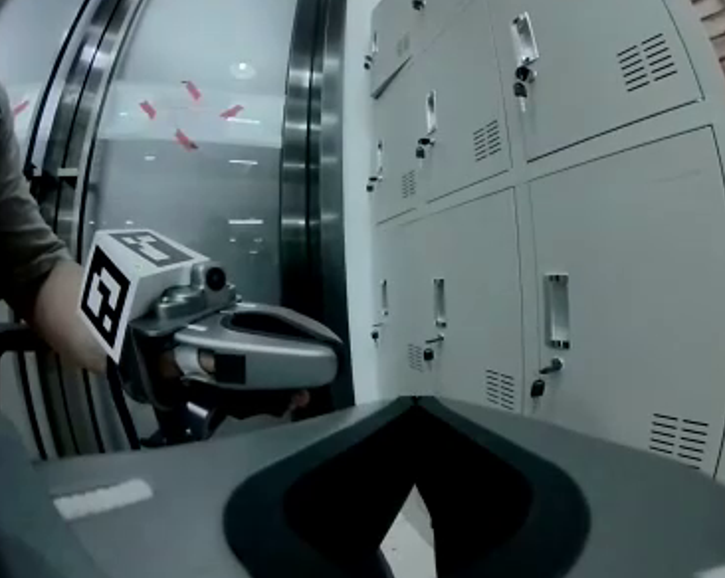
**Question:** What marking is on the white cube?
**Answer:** black-and-white square fiducial pattern

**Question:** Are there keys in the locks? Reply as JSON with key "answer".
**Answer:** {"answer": "yes"}

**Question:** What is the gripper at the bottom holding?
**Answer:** nothing

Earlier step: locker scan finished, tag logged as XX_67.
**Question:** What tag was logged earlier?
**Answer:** XX_67

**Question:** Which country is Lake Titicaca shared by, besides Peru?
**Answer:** Bolivia

**Question:** From this vantage point, how far off is the lockers @ [585, 194]?
**Answer:** 30.5 cm

